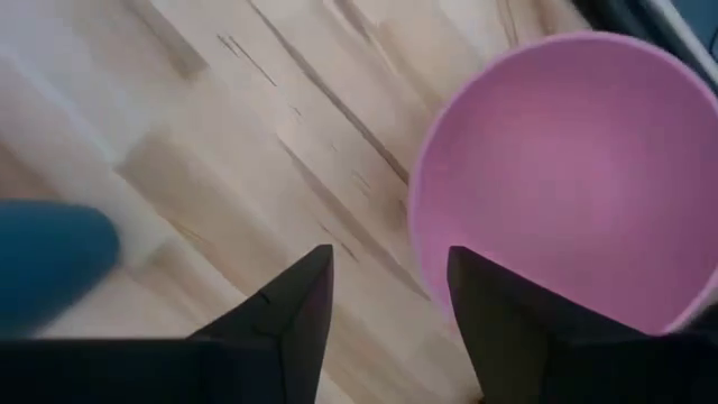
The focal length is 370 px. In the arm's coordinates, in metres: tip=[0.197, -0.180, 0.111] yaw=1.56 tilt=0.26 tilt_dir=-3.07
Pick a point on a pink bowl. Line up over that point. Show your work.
Pink bowl: at (561, 181)
Where the gripper would land: (380, 213)
Error right in the picture ≈ 0.114 m
Error up in the picture ≈ 0.020 m
Picture right, in the arm's axes = (cos(yaw), sin(yaw)) = (cos(1.56), sin(1.56)) = (0.011, 1.000)
Picture up, in the arm's axes = (-sin(yaw), cos(yaw)) = (-1.000, 0.011)
Move = error right × picture right + error up × picture up = 0.114 × (0.011, 1.000) + 0.020 × (-1.000, 0.011) = (-0.019, 0.114) m
Target = tip + move = (0.197, -0.180) + (-0.019, 0.114) = (0.178, -0.066) m
Distance to move = √((-0.019)² + 0.114²) = 0.116 m
Lined up before moving (within 0.02 m)? 0.116 ≥ 0.02, so no
